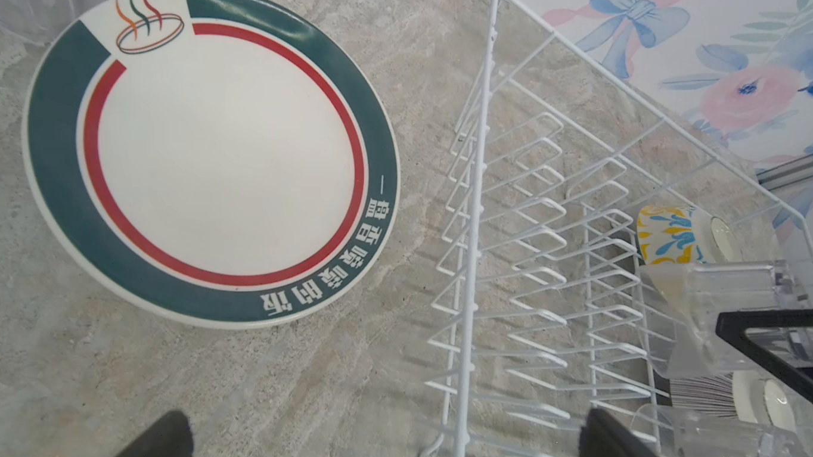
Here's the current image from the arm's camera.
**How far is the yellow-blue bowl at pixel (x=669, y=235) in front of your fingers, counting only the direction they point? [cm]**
about 29.5 centimeters

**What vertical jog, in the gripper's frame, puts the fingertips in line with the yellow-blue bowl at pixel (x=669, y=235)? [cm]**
down: 12.9 centimeters

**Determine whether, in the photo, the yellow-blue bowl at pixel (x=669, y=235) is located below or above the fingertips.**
above

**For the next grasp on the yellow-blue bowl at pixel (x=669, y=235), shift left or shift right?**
right

